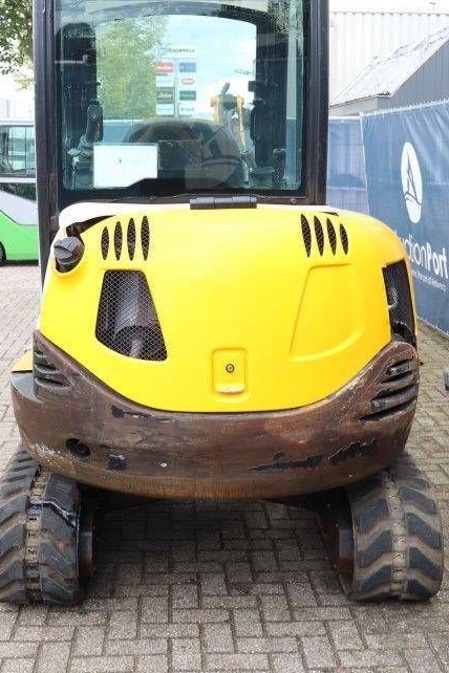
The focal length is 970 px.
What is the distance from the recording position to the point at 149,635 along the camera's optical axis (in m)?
3.73

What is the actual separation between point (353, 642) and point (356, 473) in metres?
0.62

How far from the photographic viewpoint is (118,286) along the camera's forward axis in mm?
3399

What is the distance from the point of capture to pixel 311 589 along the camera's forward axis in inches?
161

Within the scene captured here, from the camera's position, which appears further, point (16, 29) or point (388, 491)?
point (16, 29)

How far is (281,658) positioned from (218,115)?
251 centimetres

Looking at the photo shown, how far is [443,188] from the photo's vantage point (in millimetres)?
8444

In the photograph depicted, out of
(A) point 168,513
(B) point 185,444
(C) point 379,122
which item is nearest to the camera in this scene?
(B) point 185,444

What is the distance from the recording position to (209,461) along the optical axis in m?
3.41

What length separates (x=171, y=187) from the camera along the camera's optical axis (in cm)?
465

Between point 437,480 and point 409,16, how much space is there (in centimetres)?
2312

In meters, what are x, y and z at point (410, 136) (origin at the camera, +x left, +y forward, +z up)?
(-1.80, 9.35, 1.93)

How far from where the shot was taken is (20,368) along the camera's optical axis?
3936 millimetres

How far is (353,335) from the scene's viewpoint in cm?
347

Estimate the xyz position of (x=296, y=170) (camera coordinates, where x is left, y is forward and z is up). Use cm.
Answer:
(-35, 474, 82)

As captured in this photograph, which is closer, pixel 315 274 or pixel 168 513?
pixel 315 274

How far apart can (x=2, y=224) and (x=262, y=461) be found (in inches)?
437

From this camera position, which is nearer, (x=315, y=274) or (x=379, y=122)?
(x=315, y=274)

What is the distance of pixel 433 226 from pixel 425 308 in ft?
2.98

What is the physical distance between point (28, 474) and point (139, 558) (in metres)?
0.77

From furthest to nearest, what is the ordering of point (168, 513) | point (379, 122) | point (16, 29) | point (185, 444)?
1. point (16, 29)
2. point (379, 122)
3. point (168, 513)
4. point (185, 444)

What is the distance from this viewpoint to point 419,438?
610cm

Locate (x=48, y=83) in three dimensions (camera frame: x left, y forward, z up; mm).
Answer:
(847, 4582, 1220)
